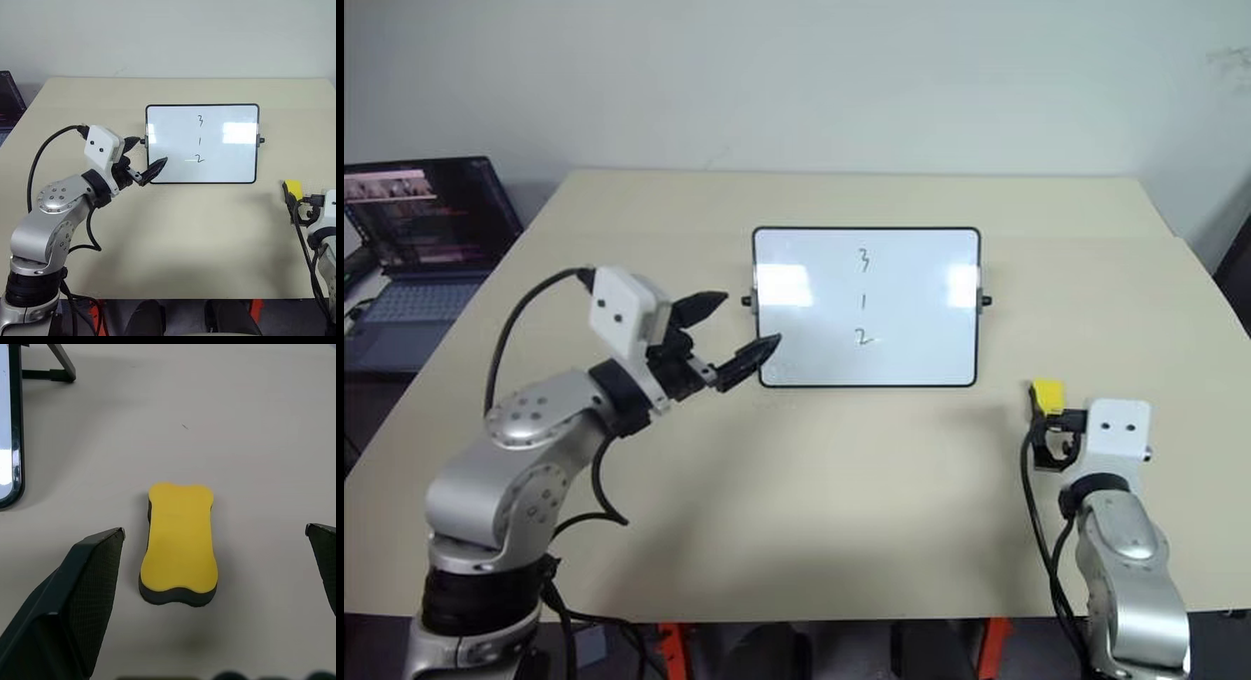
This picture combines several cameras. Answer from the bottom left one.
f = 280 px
the eraser @ [178, 543] real width	3.1 centimetres
